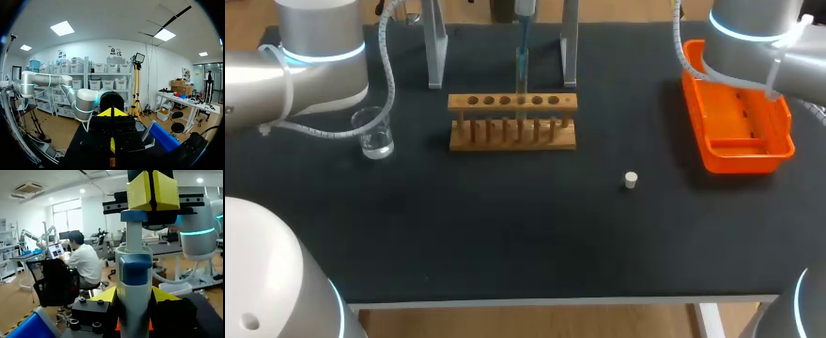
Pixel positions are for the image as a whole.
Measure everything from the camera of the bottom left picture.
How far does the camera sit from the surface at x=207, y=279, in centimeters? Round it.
That's 190 cm.

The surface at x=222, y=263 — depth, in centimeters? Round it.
It's 257 cm away.

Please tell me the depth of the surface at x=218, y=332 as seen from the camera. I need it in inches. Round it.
It's roughly 13 in from the lens.

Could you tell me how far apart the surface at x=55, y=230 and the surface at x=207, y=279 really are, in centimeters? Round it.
I'd say 359 cm.

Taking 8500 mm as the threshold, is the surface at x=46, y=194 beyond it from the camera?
Nope.

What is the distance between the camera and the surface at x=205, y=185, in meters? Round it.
That's 4.00 m.

